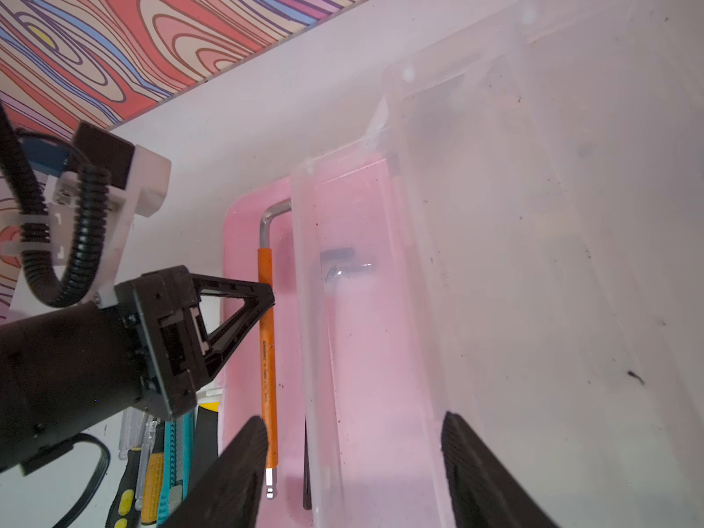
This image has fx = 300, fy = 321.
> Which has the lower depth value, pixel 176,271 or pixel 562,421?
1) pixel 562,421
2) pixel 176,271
2
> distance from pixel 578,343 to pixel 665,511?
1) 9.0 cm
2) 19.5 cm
1
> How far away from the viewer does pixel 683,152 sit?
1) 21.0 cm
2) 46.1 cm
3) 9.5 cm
1
